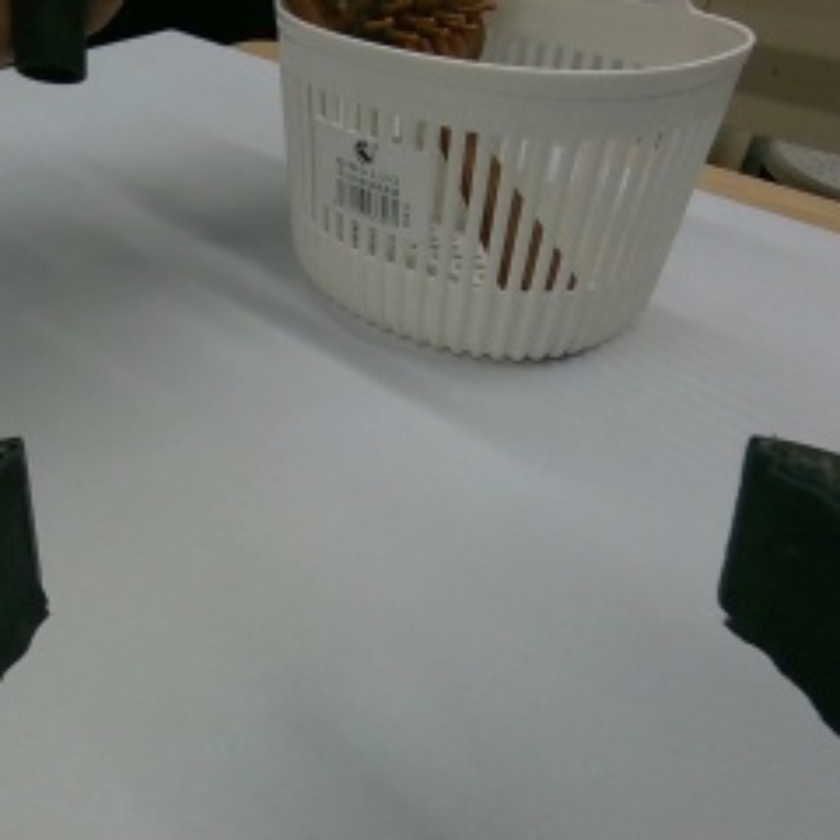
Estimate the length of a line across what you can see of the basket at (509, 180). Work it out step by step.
True size ~ 14.0 cm
Edges: (288, 180), (694, 180)
Size in pixels = 694 - 288 = 406 px
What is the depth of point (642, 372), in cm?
27.2
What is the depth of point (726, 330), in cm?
29.4
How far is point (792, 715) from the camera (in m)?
0.17
